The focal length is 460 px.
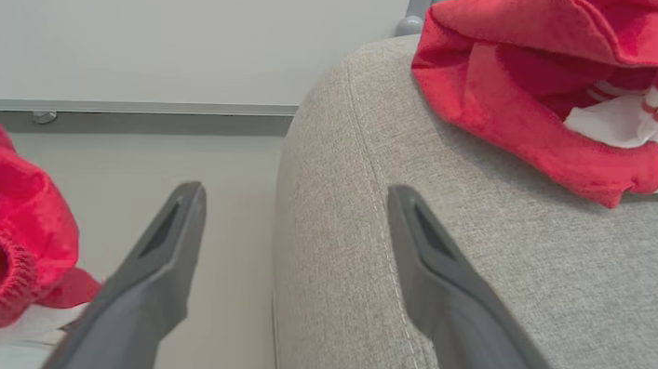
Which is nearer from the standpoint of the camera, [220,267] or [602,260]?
[602,260]

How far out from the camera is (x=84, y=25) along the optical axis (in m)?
0.569

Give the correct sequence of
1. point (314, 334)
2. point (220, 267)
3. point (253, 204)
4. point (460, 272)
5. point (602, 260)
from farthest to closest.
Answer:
point (253, 204)
point (220, 267)
point (314, 334)
point (602, 260)
point (460, 272)

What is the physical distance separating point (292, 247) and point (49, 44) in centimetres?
49.9

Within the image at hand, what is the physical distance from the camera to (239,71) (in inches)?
26.12

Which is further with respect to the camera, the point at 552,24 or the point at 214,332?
the point at 214,332

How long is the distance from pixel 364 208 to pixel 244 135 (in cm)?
53.7

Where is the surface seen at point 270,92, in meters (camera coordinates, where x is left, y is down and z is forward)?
(0.091, -0.144, 0.701)

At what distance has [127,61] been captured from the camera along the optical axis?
62.0 cm

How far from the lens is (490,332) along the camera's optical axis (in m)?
0.072

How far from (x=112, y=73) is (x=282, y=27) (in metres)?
0.258

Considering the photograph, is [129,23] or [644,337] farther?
[129,23]

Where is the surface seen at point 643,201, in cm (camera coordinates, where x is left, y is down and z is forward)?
(-15.4, 0.8, 23.9)

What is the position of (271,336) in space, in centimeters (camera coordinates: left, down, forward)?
(6.7, 17.6, 53.2)

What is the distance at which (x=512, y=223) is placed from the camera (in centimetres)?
23.0

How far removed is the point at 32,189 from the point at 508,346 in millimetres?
226

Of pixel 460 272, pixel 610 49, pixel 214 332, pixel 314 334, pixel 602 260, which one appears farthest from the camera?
pixel 214 332

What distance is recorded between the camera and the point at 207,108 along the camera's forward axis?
27.59 inches

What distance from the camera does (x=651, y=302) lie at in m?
0.201

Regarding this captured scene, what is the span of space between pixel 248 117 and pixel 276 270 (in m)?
0.458

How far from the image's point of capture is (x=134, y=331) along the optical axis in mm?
71

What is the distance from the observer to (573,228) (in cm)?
22.6

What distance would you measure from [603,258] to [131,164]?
0.633 metres
